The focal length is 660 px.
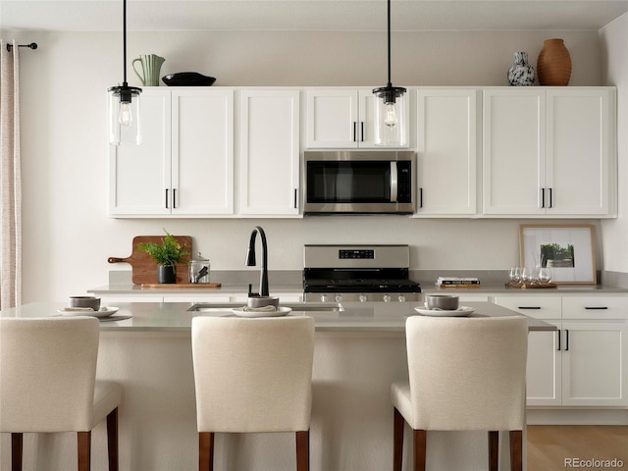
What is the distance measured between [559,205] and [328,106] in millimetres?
1663

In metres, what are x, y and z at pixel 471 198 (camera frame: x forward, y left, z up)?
(4.37, -1.04, 0.24)

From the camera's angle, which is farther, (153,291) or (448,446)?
(153,291)

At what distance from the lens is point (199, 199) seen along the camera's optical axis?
172 inches

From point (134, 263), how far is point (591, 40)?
3579 millimetres

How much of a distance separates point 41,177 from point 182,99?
1202 millimetres

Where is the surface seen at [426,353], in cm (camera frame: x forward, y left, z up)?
(228, -39, -41)

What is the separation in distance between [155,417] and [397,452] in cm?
97

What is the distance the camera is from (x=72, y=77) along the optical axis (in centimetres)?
466

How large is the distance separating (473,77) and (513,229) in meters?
1.11

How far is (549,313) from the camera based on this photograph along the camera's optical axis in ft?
13.6

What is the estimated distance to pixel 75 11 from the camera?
14.0 feet

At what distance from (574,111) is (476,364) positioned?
8.94 ft

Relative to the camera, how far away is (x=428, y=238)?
4715 mm

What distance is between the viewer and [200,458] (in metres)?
2.30

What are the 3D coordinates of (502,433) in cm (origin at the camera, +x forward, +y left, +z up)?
(264, -75, -79)

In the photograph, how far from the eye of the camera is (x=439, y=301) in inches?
101

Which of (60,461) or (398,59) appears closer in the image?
(60,461)

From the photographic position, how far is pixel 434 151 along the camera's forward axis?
4371 mm

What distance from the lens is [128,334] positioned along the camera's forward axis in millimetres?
2617
